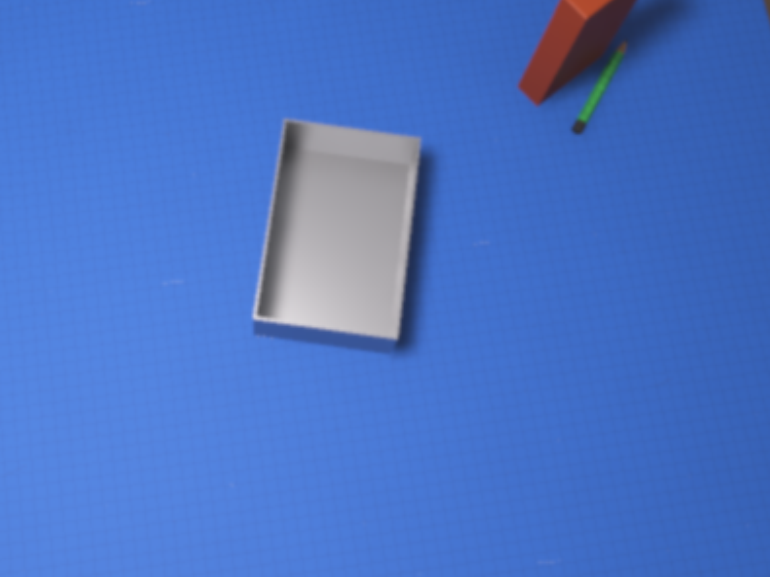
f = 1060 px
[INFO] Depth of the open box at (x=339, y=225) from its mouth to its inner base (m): 0.047 m
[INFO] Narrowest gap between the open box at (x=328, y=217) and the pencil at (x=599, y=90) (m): 0.128 m
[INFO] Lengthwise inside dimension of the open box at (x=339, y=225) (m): 0.149 m
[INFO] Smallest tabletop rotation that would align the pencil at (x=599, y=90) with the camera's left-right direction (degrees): 61 degrees
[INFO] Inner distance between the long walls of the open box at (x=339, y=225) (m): 0.097 m
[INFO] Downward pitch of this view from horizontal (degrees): 73 degrees
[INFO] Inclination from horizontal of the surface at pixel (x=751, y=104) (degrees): 0 degrees
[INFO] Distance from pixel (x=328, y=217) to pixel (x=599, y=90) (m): 0.238 m
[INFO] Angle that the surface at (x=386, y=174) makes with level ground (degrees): 0 degrees
